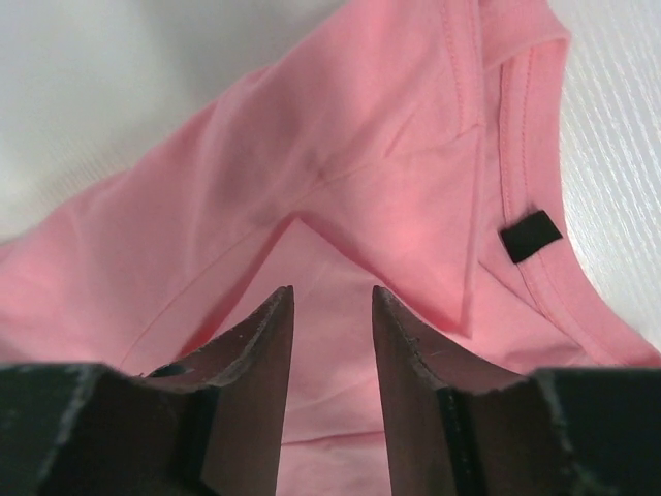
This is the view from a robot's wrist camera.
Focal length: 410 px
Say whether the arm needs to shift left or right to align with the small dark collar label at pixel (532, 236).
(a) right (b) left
a
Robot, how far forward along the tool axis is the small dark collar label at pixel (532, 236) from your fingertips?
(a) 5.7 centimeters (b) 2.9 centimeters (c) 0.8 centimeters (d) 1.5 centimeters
b
